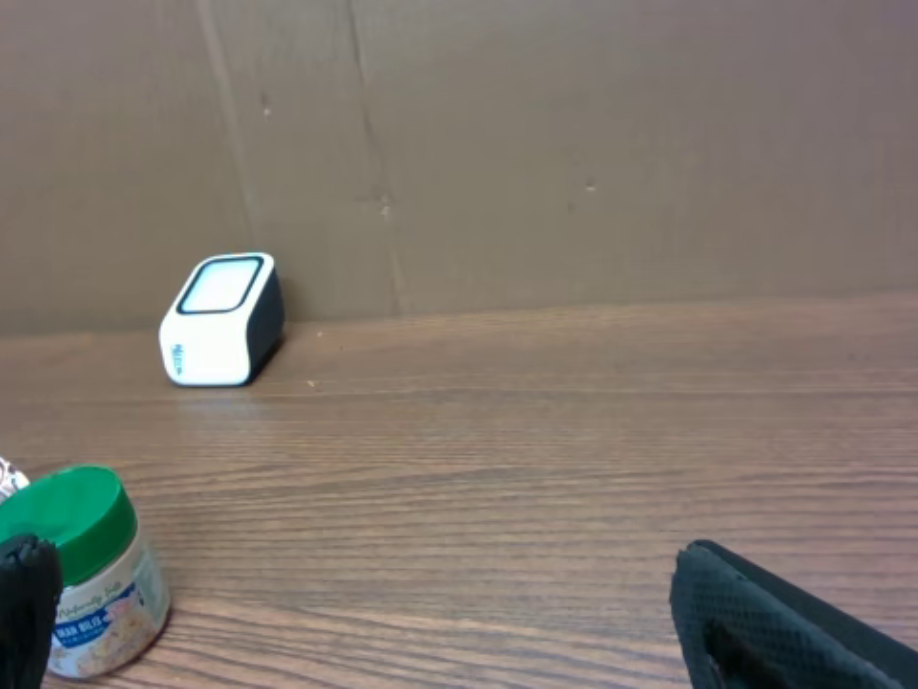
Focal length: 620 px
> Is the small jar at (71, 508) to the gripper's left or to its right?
left
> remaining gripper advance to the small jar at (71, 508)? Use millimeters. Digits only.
162
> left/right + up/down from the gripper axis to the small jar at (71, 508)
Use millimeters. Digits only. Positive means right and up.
[-148, -123]
